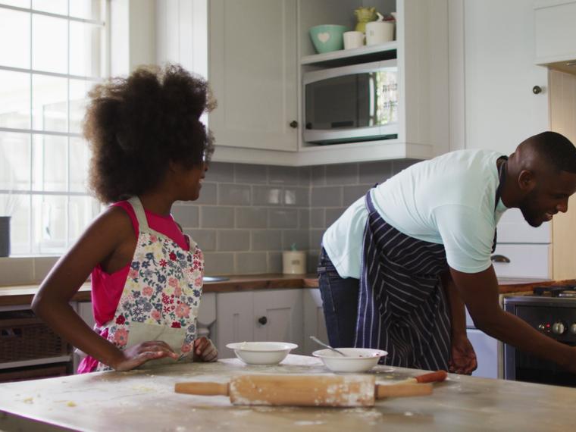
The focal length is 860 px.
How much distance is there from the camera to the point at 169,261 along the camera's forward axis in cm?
185

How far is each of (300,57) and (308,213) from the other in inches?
32.2

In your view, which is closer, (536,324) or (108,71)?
(536,324)

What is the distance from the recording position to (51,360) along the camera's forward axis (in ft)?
9.52

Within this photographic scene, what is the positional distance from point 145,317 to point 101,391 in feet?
1.13

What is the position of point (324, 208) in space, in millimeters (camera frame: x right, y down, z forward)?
(183, -36, 4254)

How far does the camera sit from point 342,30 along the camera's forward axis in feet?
12.7

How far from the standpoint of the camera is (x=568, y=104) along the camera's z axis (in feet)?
11.0

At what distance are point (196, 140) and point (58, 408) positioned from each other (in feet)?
2.55

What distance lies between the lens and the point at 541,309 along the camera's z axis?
2.88 metres

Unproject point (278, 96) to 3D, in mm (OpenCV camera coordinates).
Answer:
(-42, -536, 3859)

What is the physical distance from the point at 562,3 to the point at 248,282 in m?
1.59

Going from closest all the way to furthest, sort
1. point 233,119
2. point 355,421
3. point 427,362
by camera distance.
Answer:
point 355,421, point 427,362, point 233,119

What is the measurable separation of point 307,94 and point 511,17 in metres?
0.99

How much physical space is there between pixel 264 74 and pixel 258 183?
57 cm

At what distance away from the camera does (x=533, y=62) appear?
3.22 metres

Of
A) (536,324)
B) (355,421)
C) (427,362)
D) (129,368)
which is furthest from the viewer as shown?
(536,324)

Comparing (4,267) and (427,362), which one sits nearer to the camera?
(427,362)

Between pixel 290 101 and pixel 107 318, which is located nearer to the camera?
pixel 107 318

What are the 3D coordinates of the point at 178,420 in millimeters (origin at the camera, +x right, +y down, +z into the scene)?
(-159, 296, 1254)

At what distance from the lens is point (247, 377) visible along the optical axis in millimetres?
1370

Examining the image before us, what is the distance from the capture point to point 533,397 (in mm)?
1379

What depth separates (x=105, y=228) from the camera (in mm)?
1754
